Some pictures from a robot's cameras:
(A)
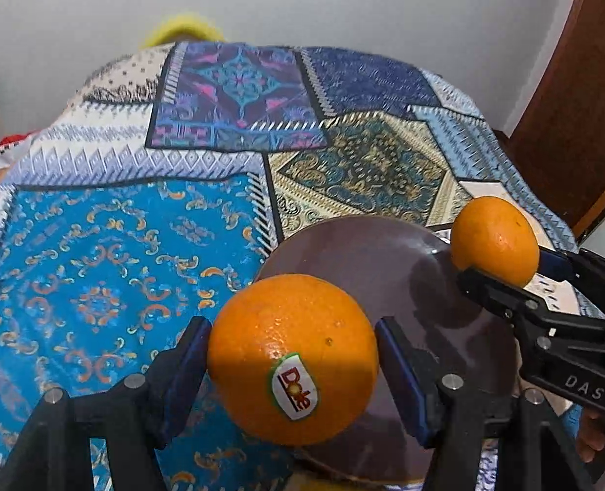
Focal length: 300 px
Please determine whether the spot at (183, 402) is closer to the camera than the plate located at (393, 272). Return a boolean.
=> true
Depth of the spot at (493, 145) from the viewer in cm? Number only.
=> 40.4
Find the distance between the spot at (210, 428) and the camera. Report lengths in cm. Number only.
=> 13.5
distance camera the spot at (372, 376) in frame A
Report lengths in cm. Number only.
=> 9.8
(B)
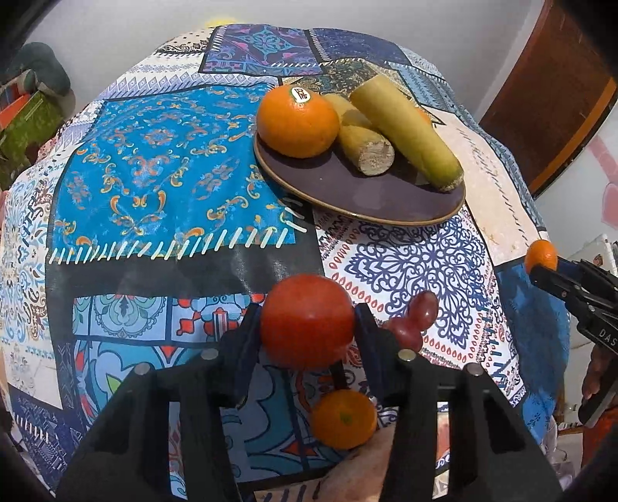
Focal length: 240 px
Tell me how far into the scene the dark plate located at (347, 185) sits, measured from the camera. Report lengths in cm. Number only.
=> 17.3
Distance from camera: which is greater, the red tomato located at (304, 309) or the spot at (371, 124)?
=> spot at (371, 124)
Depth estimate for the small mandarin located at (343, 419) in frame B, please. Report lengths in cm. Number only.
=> 8.9
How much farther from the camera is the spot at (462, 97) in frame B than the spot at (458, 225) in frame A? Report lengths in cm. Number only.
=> 118.2
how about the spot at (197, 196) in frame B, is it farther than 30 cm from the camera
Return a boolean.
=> false
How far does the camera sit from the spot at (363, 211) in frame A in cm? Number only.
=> 26.5
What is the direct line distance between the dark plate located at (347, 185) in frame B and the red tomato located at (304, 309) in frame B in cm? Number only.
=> 10.9
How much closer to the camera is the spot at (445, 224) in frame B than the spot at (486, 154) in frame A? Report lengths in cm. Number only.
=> 20.3
